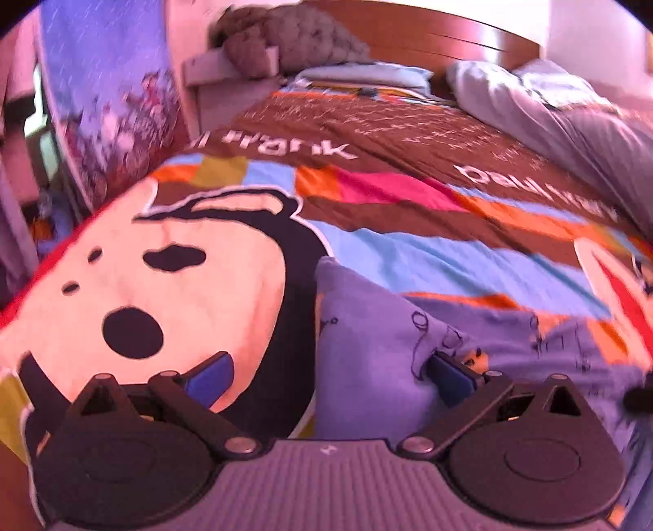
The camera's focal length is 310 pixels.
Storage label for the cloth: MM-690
> Taking pixel (144, 262) as the reference, how far behind it is the colourful bedspread at (388, 245) in depth? Give it in centimeters. No need to be exact. Use a full sentence.
The depth gap between pixel (144, 262) and the farther colourful bedspread at (388, 245) is 6 centimetres.
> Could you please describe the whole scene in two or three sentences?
The photo shows a bed with a colourful bedspread featuring a large cartoon dog-like face, stripes and white lettering, with a wooden headboard behind it. A crumpled purple cloth with dark line drawings lies on the bed near an open black gripper. Folded fabrics and a greyish-purple blanket are also on the bed, and a purple patterned cloth hangs at the left.
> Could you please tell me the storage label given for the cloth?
The storage label for the cloth is MM-690.
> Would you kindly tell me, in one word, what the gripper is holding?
Nothing
